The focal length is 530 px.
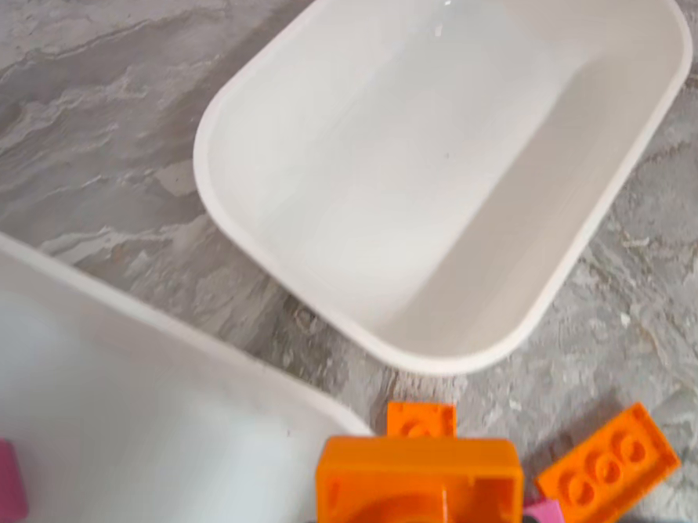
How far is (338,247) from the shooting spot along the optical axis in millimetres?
276

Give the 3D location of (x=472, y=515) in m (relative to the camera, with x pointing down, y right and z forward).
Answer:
(0.036, 0.019, 0.079)

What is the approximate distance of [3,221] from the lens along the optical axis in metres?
0.289

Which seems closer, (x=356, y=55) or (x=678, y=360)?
(x=678, y=360)

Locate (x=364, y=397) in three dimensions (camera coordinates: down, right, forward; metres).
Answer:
(0.061, 0.009, 0.255)

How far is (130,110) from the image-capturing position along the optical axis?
31.3cm

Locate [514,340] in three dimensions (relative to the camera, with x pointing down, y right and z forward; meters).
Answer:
(0.029, 0.065, 0.198)

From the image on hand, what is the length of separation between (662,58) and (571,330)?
0.143m

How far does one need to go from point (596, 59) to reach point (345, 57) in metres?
0.154

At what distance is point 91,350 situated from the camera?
10.28 inches

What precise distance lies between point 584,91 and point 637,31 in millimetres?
43

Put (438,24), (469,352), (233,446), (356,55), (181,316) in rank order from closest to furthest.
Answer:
(469,352) < (233,446) < (181,316) < (356,55) < (438,24)

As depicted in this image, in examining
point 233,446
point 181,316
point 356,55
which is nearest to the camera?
point 233,446

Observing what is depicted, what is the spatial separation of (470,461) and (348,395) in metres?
0.178

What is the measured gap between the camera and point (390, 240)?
0.914 ft

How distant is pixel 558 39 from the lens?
0.318 m

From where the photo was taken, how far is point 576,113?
0.302 m

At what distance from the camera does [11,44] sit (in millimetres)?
328

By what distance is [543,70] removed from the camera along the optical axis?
318 millimetres

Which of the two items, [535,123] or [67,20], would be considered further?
[67,20]

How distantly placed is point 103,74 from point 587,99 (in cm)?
28.5

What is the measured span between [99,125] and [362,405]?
204mm
